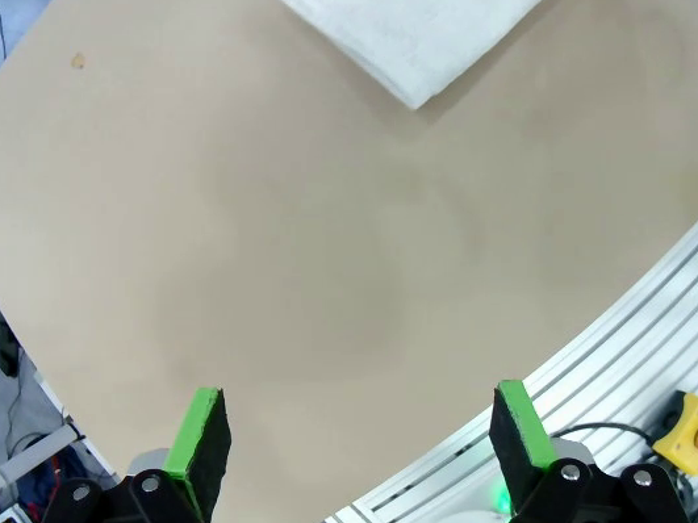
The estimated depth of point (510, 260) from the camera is 36.0 centimetres.
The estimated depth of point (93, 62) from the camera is 39.1 centimetres.
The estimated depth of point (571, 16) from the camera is 33.6 centimetres.
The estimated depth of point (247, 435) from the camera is 40.0 centimetres.
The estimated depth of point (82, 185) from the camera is 40.2 centimetres.
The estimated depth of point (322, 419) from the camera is 39.0 centimetres.
